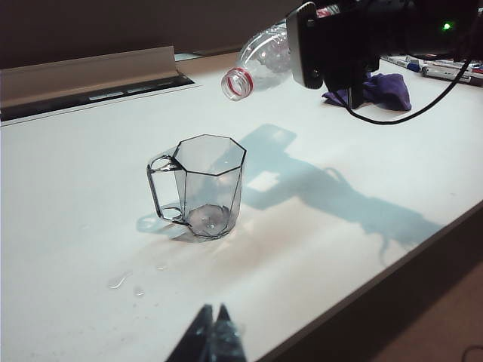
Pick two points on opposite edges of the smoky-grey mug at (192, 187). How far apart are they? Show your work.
True size ≈ 11.2 cm
Edge pixels: (188, 228), (199, 135)
Apparent size = √((199 - 188)² + (228 - 135)²) = 94 px
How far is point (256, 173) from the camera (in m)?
0.520
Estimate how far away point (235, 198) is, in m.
0.390
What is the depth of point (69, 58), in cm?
69.6
